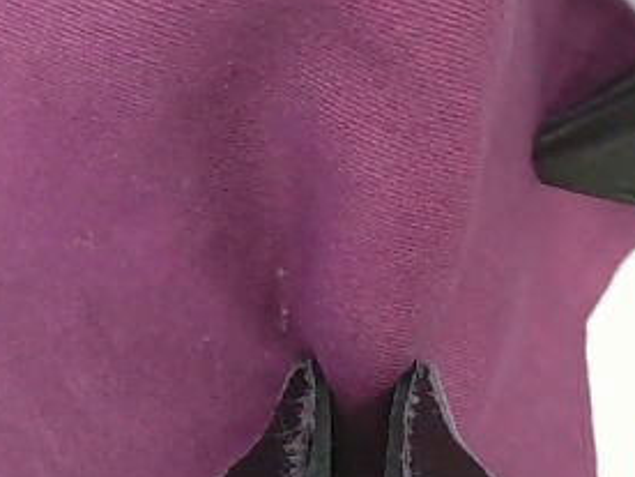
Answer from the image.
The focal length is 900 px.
what depth is the spot at pixel (486, 31) at
1. 7 centimetres
2. 3 centimetres
3. 12 centimetres
4. 4 centimetres
3
what depth is the spot at pixel (389, 10) at
1. 11 centimetres
2. 7 centimetres
3. 19 centimetres
1
what depth is the spot at pixel (159, 167) at
1. 1 centimetre
2. 6 centimetres
3. 14 centimetres
4. 3 centimetres
3
